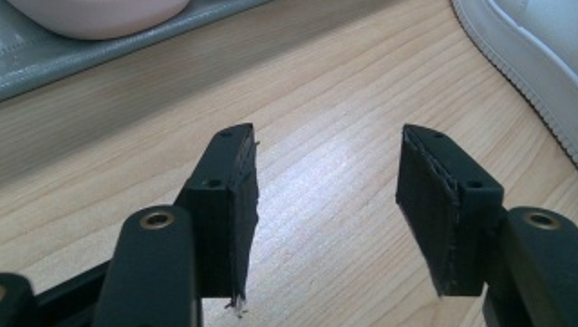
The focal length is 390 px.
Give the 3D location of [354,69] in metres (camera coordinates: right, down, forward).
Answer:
(0.042, -0.059, 0.246)

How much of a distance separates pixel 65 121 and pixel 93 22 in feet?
0.164

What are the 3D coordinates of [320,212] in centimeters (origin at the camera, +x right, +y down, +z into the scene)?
(1.5, 2.3, 18.7)

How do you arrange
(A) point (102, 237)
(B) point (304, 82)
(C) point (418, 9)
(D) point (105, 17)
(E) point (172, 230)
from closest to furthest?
(E) point (172, 230)
(A) point (102, 237)
(D) point (105, 17)
(B) point (304, 82)
(C) point (418, 9)

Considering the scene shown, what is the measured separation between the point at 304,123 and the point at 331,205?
0.050 metres

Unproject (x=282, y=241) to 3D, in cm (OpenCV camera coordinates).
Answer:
(-0.3, 3.5, 17.5)

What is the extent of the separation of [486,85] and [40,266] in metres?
0.272

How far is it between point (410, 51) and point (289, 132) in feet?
0.391

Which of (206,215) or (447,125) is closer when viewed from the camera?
(206,215)

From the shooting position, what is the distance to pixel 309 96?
0.226 metres

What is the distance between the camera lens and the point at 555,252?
2.49 inches

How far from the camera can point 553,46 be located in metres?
0.237

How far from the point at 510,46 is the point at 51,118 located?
28.0 centimetres

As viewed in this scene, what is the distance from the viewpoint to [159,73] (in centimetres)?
21.5

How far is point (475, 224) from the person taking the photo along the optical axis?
0.258 feet

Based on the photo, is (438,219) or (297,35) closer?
(438,219)

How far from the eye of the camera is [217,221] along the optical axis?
3.11 inches

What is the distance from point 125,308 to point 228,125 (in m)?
0.155

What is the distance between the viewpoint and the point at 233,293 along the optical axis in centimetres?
8.3

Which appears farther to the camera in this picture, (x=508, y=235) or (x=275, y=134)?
(x=275, y=134)

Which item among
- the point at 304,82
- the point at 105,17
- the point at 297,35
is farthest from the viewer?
the point at 297,35

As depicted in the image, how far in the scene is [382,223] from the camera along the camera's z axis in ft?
0.623

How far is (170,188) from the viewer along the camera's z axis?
17.9cm
